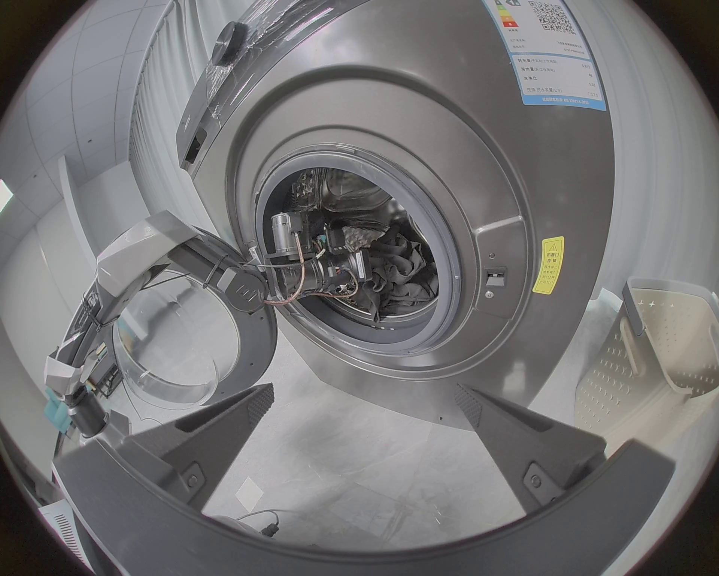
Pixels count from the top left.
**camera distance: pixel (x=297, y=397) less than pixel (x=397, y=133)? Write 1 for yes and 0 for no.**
0

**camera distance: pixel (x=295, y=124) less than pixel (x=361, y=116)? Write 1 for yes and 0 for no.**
0

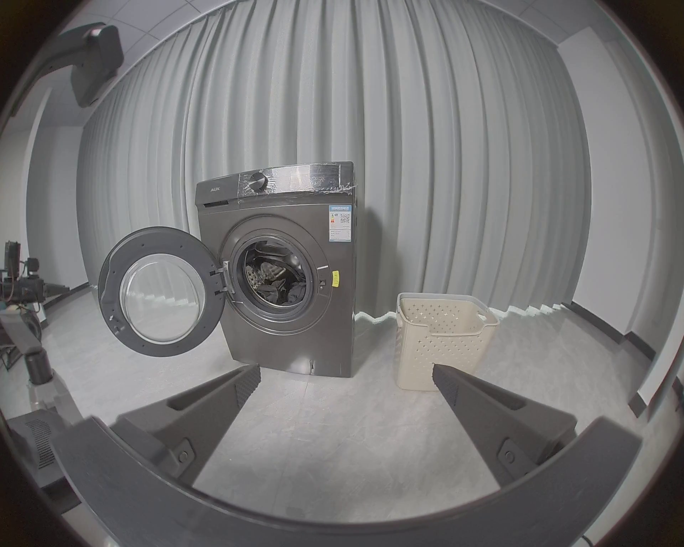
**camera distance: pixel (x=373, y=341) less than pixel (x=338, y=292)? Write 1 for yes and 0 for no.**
0

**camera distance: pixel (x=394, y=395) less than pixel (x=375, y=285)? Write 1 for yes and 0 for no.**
1

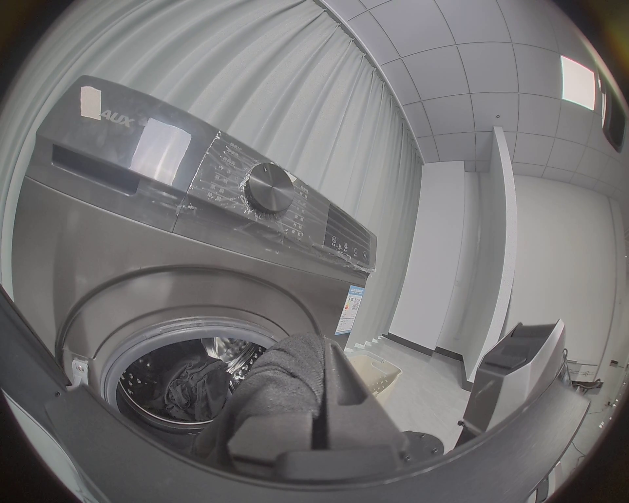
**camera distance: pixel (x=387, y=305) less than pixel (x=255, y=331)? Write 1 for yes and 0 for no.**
0

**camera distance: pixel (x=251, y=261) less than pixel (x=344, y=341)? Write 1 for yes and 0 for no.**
1

